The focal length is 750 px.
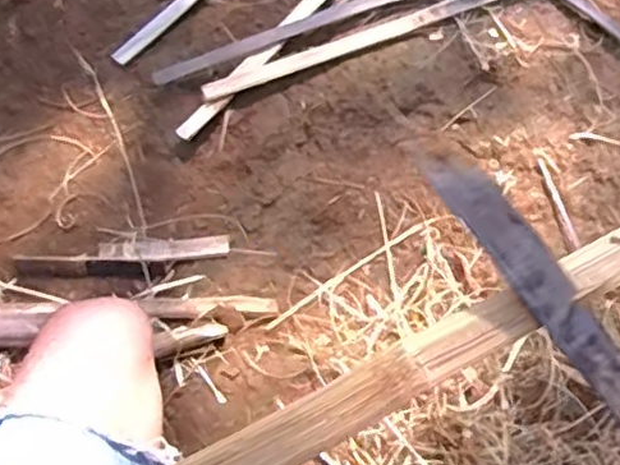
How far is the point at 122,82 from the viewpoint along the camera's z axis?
1.165 meters

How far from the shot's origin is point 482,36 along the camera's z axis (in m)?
1.146

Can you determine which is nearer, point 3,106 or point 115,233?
point 115,233

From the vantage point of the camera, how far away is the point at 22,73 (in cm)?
119.9

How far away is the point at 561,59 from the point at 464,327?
32.65 inches

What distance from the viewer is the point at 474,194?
41.7cm

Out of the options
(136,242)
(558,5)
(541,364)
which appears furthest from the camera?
(558,5)

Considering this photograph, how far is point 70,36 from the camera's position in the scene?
1208 mm

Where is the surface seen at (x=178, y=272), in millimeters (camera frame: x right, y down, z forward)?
(-181, 55, 1029)

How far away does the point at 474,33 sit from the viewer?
1.148 metres

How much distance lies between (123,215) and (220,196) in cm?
14.1

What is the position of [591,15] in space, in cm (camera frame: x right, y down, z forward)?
(44.5, -34.3, 116.5)

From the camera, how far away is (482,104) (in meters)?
1.100

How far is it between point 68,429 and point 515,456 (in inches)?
20.22

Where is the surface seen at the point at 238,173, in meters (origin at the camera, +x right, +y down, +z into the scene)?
(-0.106, -0.088, 1.104)

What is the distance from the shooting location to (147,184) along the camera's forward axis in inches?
42.96

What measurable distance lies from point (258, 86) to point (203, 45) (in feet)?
0.471

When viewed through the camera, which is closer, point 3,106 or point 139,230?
point 139,230

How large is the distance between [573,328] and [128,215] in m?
0.767

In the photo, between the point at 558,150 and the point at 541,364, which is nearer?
the point at 541,364

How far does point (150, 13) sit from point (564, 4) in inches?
26.40

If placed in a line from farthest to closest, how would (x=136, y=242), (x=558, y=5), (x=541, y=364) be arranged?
(x=558, y=5), (x=136, y=242), (x=541, y=364)

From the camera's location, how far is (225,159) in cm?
111.1
